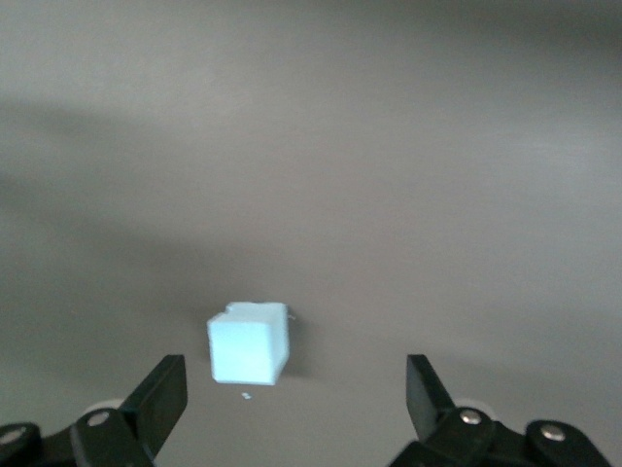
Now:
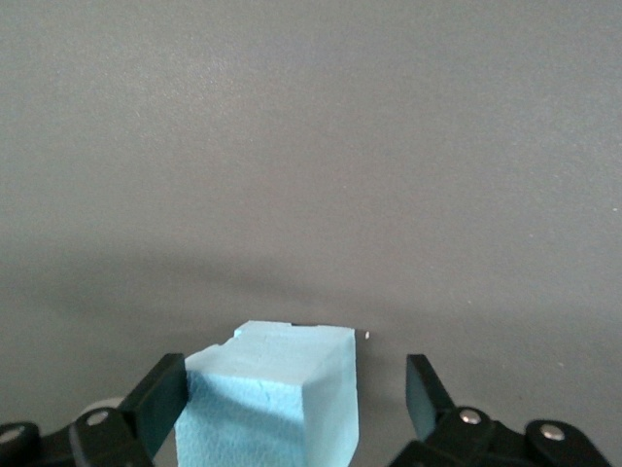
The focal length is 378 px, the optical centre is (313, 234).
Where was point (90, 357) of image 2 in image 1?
[154, 325]
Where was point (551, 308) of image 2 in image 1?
[378, 308]
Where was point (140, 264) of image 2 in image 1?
[179, 279]
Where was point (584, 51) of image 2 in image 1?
[392, 186]
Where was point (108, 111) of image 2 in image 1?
[163, 203]
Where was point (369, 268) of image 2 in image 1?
[291, 285]
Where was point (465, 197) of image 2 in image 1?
[336, 254]
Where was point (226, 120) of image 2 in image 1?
[222, 211]
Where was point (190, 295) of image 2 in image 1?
[204, 296]
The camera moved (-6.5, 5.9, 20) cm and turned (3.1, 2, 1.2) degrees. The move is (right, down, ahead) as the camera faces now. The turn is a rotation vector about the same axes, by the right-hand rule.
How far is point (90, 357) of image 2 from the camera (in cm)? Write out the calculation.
Match in image 1: (154, 325)
Lens distortion: small
Corrected for the turn = (154, 325) rotated by (-3.1, -2, -1.2) degrees = (138, 352)
Disparity in x = 138 − 90 = 48 px
Pixels from centre = 138 − 313 = -175 px
Depth = (focal length × move right − pixels from centre × move ahead) / disparity = (378 × (-6.5) − (-175) × 20) / 48 = (-2457 − (-3500)) / 48 = 1043 / 48 = 21.7 cm
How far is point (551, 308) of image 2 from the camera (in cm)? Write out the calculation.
Match in image 1: (378, 308)
Lens distortion: small
Corrected for the turn = (378, 308) rotated by (-3.1, -2, -1.2) degrees = (367, 328)
Disparity in x = 367 − 551 = -184 px
Pixels from centre = 367 − 313 = 54 px
Depth = (focal length × move right − pixels from centre × move ahead) / disparity = (378 × (-6.5) − 54 × 20) / (-184) = (-2457 − 1080) / (-184) = -3537 / (-184) = 19.2 cm
